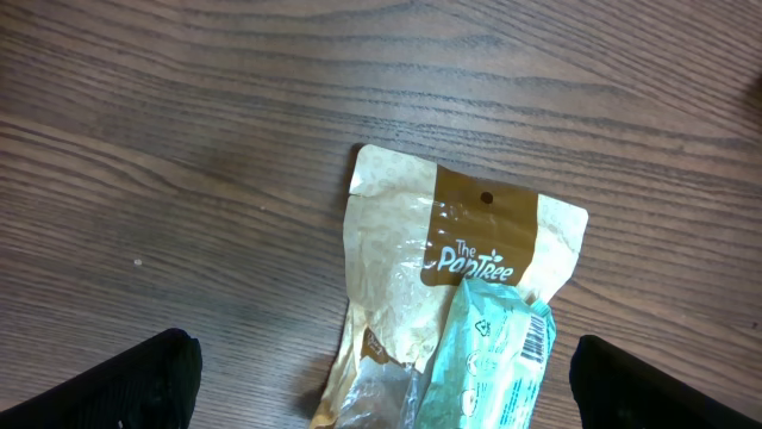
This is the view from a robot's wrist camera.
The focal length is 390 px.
The teal packet: how far in front of the fingers, along the direction the hand points? Reply in plain English. Answer: 0.08 m.
if the hand moves 0.08 m straight ahead, does it still fall short of the tan pouch Answer: yes
Tell me if the tool tip is pointed at the tan pouch with no more than 0.02 m of miss. Answer: no
In which direction and by how much should the end effector translate sideways to align with the teal packet? Reply in plain English. Answer: Roughly 0.06 m right.
